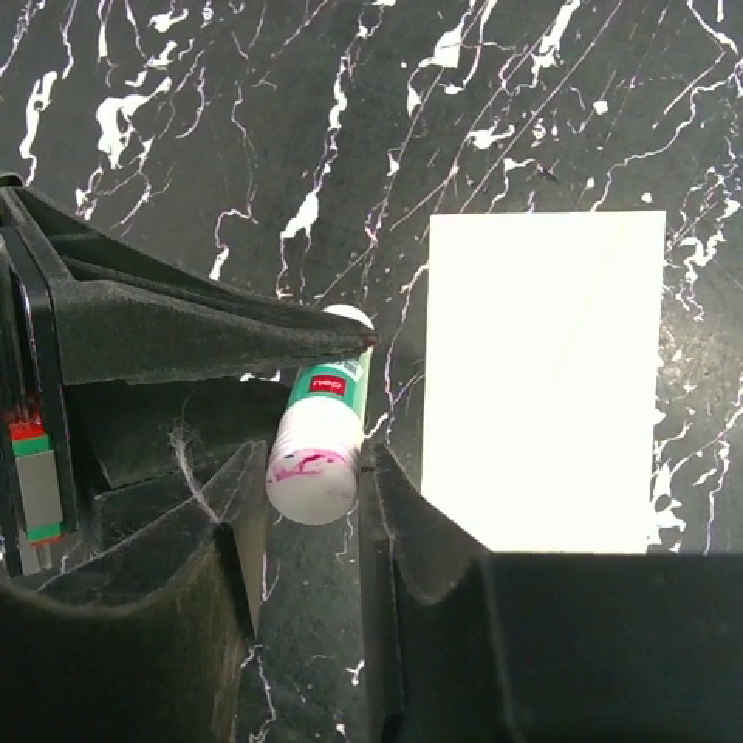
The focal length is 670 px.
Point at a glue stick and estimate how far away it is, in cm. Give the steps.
Position in the image: (321, 429)
Opposite edges: (278, 429), (363, 440)
Apparent span = sqrt((363 - 278)**2 + (440 - 429)**2) = 86 px
Real span ~ 1.9 cm
Distance = focal length * real span / apparent span = 670 * 1.9 / 86 = 14.8 cm
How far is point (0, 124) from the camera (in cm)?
39.7
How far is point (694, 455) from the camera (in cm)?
31.6
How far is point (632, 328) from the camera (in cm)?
31.7
